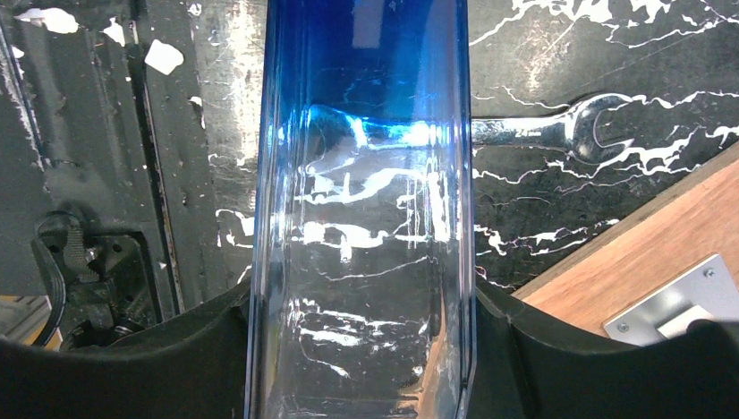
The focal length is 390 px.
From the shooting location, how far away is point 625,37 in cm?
24.1

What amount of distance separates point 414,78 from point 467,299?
0.185 ft

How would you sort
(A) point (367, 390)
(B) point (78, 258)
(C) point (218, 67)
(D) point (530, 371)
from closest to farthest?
(D) point (530, 371)
(A) point (367, 390)
(C) point (218, 67)
(B) point (78, 258)

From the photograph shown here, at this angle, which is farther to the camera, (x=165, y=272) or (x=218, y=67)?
(x=165, y=272)

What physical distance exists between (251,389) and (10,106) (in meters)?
0.253

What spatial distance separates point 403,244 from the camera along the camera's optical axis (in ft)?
0.299

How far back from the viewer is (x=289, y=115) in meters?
0.095

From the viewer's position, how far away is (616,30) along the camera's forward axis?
0.239 meters

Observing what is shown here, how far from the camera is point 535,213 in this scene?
0.283 meters

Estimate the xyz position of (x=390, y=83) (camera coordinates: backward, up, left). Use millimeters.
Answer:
(-96, 31, -5)

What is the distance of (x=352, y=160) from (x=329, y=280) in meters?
0.029

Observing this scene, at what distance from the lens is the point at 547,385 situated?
0.055 meters

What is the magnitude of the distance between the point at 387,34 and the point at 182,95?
0.638 ft

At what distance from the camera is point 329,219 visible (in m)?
0.092

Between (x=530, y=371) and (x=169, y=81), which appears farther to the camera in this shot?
(x=169, y=81)

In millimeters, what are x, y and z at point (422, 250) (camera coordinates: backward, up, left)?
(-91, -10, -13)

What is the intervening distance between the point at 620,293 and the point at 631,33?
18.8 centimetres

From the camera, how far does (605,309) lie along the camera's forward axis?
306 millimetres

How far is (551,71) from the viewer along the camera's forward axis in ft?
0.805

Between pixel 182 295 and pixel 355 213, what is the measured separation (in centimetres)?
25.3

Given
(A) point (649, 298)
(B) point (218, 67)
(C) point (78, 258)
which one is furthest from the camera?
(A) point (649, 298)

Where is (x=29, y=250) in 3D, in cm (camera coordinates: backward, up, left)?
(-26.2, -2.8, 23.3)

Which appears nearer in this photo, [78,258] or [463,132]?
[463,132]
